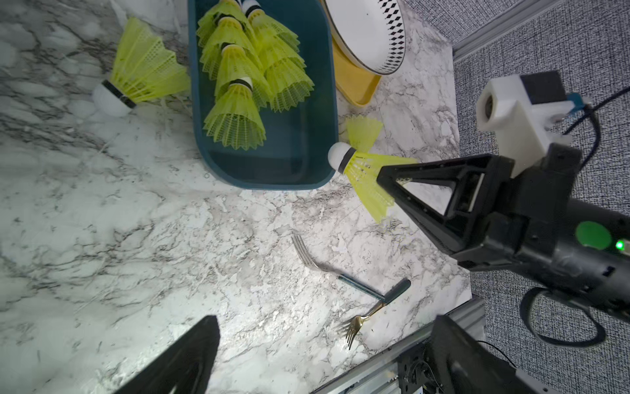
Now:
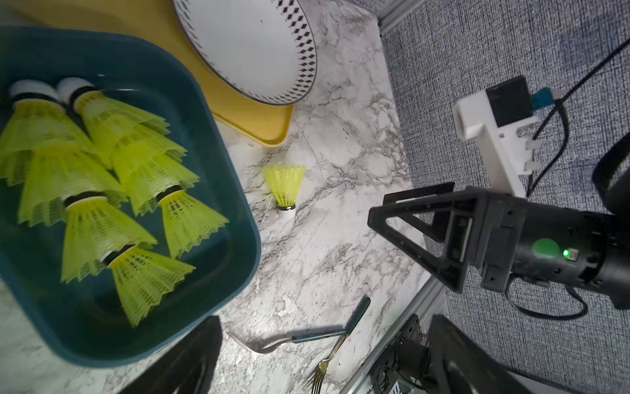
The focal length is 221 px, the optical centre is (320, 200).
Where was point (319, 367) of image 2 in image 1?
[355, 321]
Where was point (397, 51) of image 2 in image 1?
[466, 78]
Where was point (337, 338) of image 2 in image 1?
[375, 302]
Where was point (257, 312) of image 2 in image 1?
[316, 235]
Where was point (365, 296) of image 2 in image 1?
[406, 279]
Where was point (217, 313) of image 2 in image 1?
[288, 215]
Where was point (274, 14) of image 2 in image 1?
[377, 11]
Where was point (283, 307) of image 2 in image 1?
[336, 244]
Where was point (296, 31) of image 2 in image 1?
[391, 27]
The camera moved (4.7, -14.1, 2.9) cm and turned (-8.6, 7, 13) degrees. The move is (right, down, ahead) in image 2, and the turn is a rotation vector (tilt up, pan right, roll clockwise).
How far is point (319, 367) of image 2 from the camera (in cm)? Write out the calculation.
Same point in image 1: (355, 321)
Lens distortion: small, but non-square pixels can throw off triangulation
Depth: about 36.2 cm
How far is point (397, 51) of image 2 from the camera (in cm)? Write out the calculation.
Same point in image 1: (466, 78)
Lens distortion: small, but non-square pixels can throw off triangulation
Depth: about 64.1 cm
